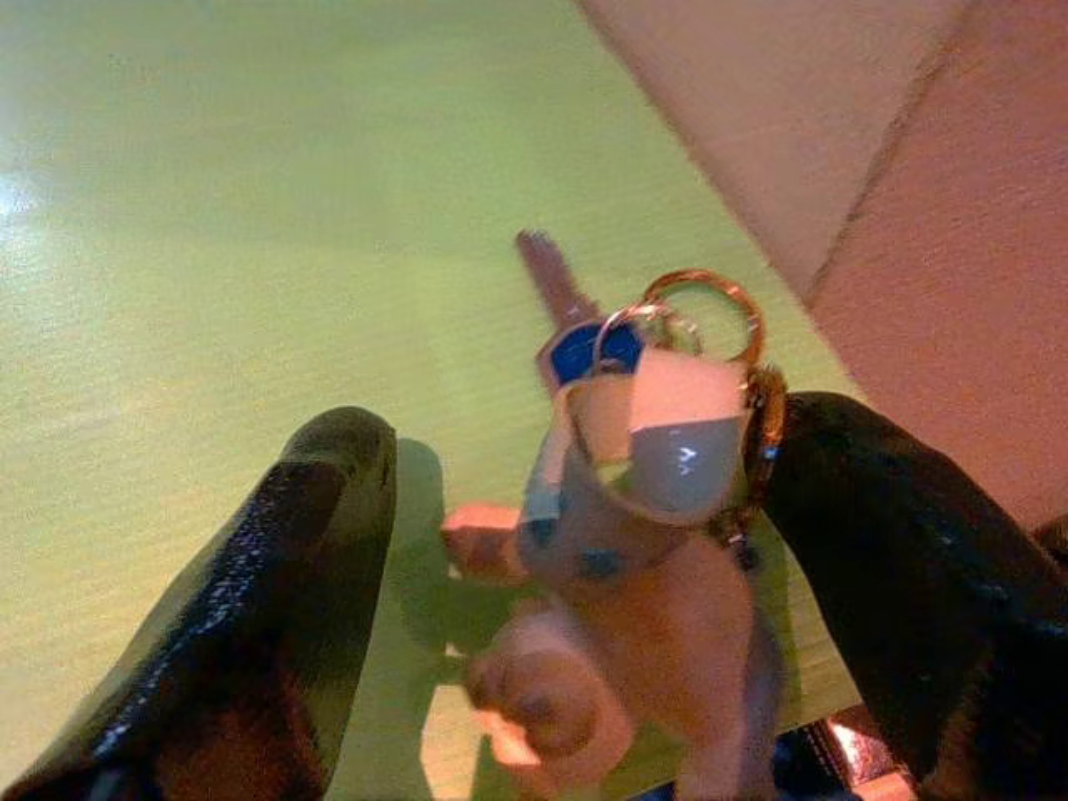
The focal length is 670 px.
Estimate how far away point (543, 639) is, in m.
0.088
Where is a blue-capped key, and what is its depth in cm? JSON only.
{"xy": [564, 357], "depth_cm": 12.2}
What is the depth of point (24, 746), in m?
0.096
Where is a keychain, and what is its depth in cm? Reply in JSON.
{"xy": [646, 633], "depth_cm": 8.6}
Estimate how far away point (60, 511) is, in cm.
11.5
